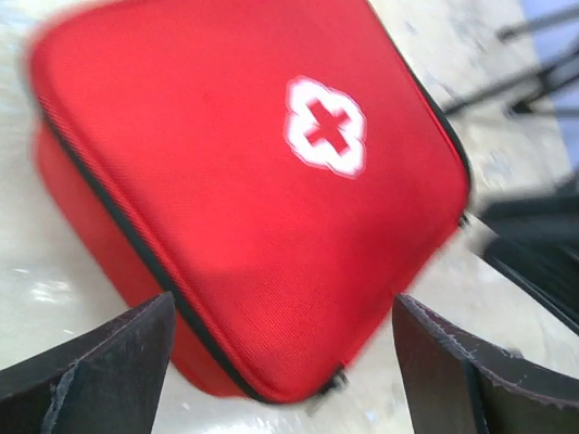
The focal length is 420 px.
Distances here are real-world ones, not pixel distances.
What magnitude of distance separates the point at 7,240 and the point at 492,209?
0.883 feet

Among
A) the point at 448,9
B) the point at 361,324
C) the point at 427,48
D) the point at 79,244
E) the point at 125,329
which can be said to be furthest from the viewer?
the point at 448,9

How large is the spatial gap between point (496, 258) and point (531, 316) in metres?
0.39

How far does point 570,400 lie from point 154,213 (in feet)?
0.54

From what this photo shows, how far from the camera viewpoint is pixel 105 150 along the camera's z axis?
7.25 inches

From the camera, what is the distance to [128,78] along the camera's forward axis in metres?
0.20

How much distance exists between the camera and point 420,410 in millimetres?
111

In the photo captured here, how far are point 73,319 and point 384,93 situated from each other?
0.805 ft

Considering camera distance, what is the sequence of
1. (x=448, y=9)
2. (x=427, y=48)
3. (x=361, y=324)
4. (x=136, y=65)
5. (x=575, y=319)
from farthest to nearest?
1. (x=448, y=9)
2. (x=427, y=48)
3. (x=361, y=324)
4. (x=136, y=65)
5. (x=575, y=319)

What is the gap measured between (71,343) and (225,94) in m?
0.15

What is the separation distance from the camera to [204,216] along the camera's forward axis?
19.8 cm

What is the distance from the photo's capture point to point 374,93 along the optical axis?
28.8cm

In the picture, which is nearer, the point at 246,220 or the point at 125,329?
the point at 125,329

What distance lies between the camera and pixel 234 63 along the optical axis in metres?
0.23

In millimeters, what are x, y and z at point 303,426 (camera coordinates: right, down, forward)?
(10, 154, 303)

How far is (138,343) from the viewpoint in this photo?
114mm

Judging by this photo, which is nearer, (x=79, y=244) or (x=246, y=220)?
(x=246, y=220)

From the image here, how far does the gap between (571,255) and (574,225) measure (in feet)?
0.04

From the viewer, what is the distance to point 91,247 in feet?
0.82

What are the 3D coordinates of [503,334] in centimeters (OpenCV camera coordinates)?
(23.9, 13.2, 45.7)

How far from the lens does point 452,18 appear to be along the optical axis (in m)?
0.59

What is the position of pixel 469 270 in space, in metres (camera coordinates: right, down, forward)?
(0.198, 0.059, 0.455)
